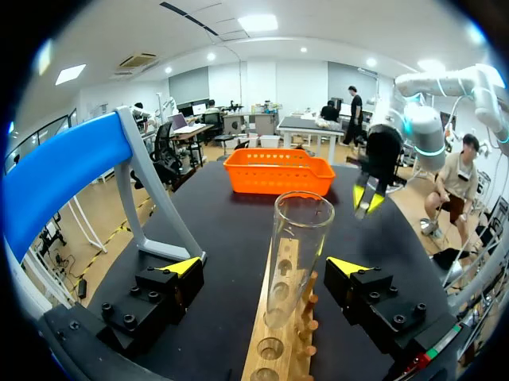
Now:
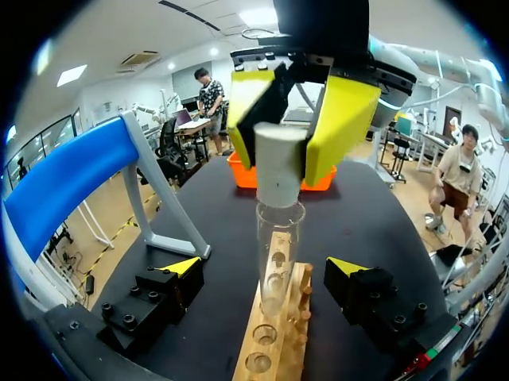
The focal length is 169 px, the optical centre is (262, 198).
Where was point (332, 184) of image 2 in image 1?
[330, 189]
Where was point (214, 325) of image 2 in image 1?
[211, 335]
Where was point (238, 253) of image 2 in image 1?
[236, 260]
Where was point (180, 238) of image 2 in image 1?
[173, 244]
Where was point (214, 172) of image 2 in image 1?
[210, 176]
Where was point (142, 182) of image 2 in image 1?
[136, 187]
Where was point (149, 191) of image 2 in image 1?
[142, 196]
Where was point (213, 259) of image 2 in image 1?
[209, 264]
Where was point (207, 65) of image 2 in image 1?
[204, 70]
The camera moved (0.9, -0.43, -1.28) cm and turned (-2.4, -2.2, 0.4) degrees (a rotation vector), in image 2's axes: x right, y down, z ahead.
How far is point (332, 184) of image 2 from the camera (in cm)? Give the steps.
In image 1: (330, 189)
Lens distortion: small
With the camera's turn undone = (330, 189) rotated by (2.4, 2.2, -0.4) degrees = (338, 181)
Parallax in x = 338 - 332 = 6 px, too small to triangulate
Depth ≈ 48.1 cm
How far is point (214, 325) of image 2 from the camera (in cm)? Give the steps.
In image 1: (211, 335)
Lens distortion: too large to triangulate
Depth ≈ 18.5 cm
